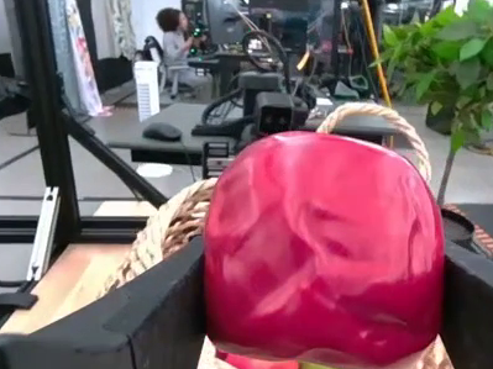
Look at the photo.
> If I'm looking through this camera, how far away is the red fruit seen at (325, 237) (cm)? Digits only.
8.3
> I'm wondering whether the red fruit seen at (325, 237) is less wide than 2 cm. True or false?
False
